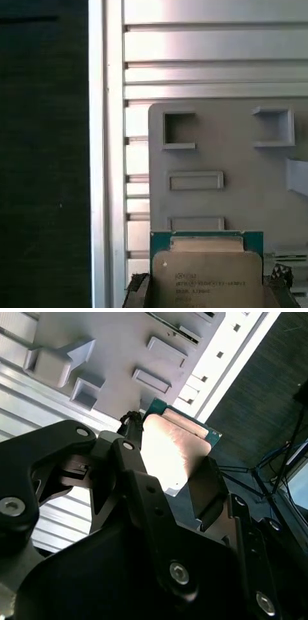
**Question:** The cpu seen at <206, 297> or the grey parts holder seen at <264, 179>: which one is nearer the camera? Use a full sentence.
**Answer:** Of the cpu seen at <206, 297> and the grey parts holder seen at <264, 179>, the one in front from the camera's view is the cpu.

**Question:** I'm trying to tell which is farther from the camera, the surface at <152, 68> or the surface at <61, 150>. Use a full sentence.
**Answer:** From the camera's viewpoint, the farther of the surface at <152, 68> and the surface at <61, 150> is the surface at <61, 150>.

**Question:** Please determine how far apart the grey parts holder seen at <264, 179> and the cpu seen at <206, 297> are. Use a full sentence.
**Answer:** The direct distance between the grey parts holder seen at <264, 179> and the cpu seen at <206, 297> works out to 11 inches.

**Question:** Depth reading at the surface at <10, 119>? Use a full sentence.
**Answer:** Along the camera's viewing axis, the surface at <10, 119> is 51 inches out.

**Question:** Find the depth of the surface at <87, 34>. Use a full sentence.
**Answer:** In this image, the depth of the surface at <87, 34> is roughly 49 inches.

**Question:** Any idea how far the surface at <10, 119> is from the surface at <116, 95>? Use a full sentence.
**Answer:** Between the surface at <10, 119> and the surface at <116, 95>, the distance is 38 inches.

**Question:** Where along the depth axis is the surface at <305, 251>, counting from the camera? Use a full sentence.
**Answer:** The camera sees the surface at <305, 251> at a depth of 15 inches.

